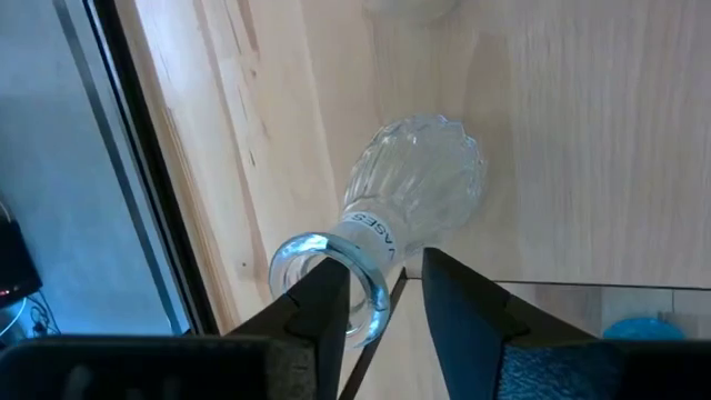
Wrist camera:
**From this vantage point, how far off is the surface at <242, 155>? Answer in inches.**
About 13 inches.

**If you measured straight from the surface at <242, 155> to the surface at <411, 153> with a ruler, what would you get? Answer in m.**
Approximately 0.21 meters.

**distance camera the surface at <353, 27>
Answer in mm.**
Roughly 252 millimeters from the viewpoint.

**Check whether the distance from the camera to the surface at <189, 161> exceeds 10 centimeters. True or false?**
True.

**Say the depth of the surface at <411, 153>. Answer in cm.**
16 centimeters.

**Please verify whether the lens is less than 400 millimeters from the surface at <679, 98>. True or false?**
True.

